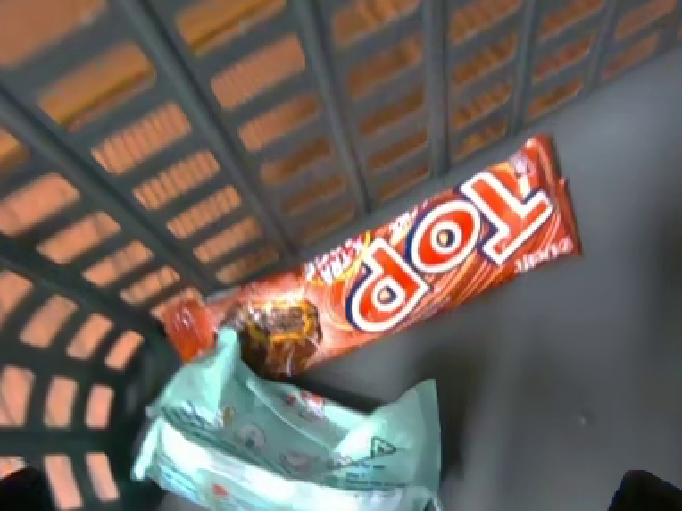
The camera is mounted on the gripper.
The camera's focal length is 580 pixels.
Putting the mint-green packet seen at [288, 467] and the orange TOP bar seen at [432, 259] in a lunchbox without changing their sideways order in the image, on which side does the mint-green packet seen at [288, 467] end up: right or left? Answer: Left.
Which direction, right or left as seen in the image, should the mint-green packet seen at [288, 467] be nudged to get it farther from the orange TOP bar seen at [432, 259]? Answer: Left.
